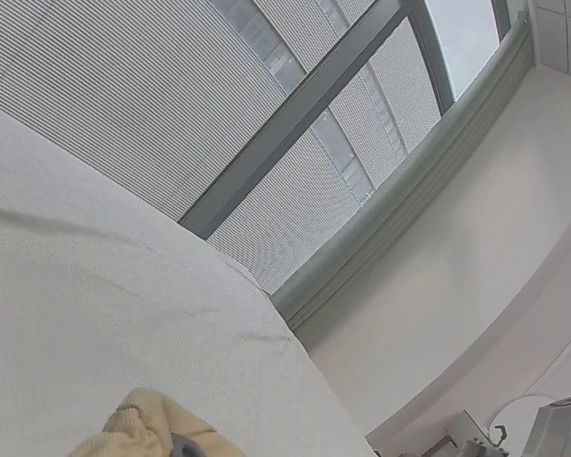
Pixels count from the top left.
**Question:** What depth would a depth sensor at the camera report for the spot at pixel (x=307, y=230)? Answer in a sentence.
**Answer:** From where the picture was taken, the spot at pixel (x=307, y=230) is about 1.95 m away.

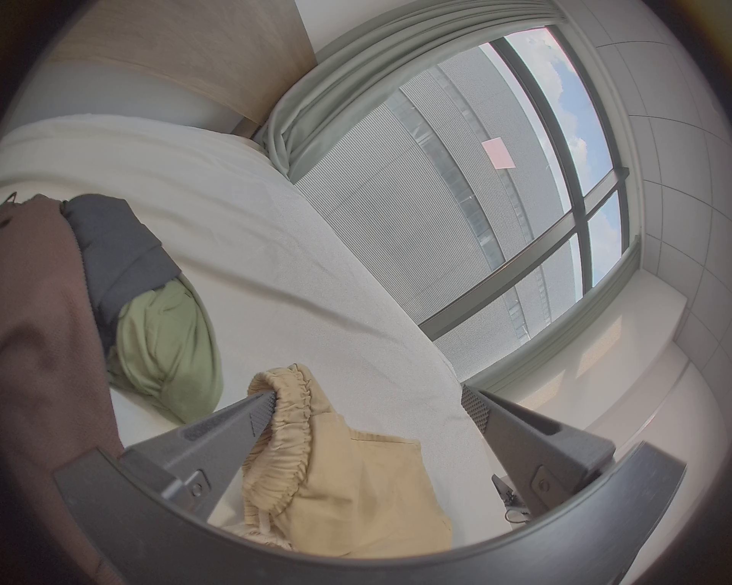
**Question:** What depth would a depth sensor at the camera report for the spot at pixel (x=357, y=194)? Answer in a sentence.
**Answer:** From where the picture was taken, the spot at pixel (x=357, y=194) is about 1.01 m away.

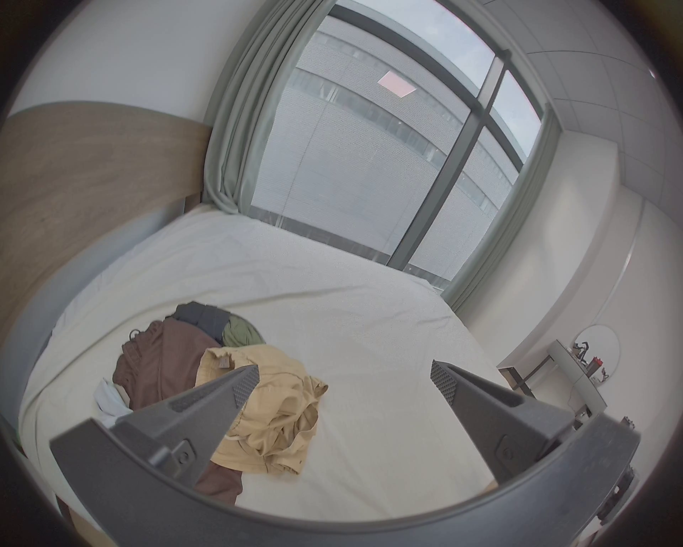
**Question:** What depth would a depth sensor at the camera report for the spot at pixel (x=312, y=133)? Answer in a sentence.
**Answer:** From where the picture was taken, the spot at pixel (x=312, y=133) is about 0.99 m away.

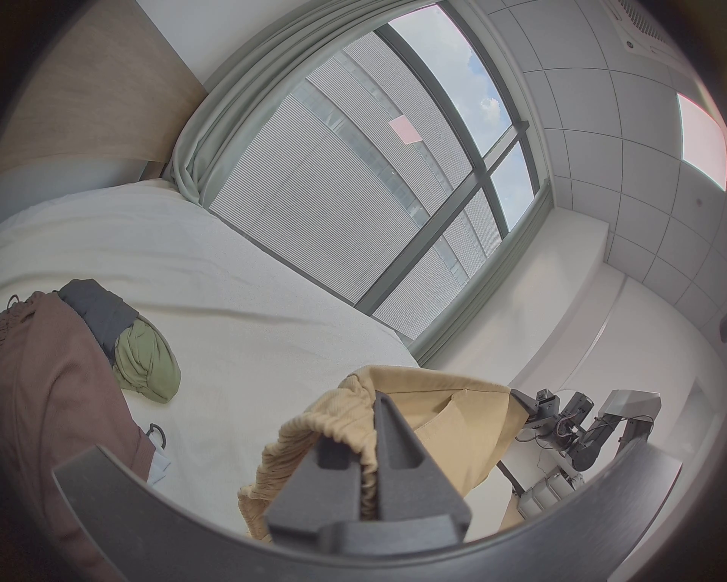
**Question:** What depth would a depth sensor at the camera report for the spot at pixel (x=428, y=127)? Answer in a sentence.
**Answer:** From where the picture was taken, the spot at pixel (x=428, y=127) is about 1.12 m away.

